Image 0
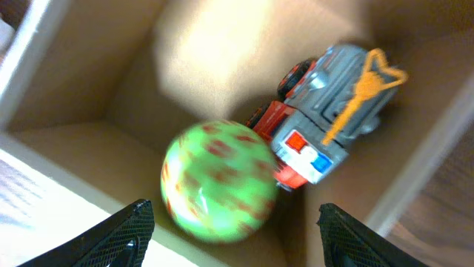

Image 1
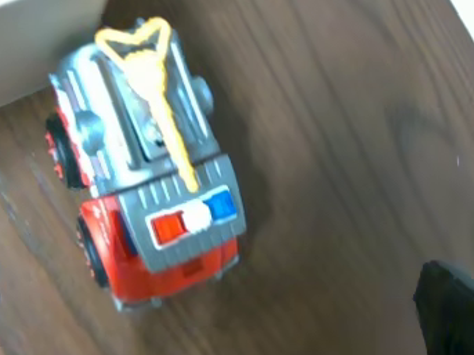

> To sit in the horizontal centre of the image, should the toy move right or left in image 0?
Left.
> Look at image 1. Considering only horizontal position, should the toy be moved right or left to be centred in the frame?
Right.
